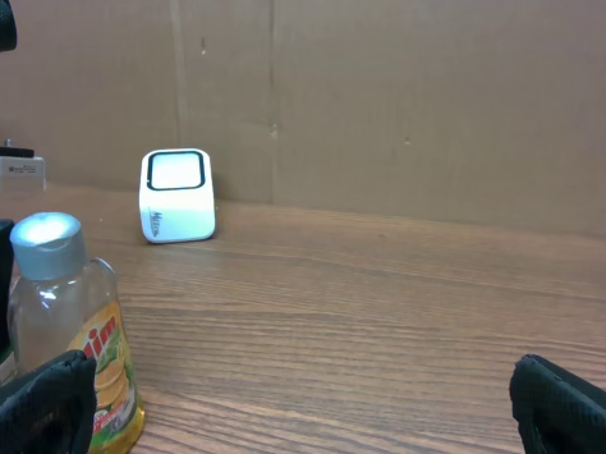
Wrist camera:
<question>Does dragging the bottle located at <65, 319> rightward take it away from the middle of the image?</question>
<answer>no</answer>
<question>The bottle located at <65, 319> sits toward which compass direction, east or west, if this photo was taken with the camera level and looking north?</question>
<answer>west</answer>
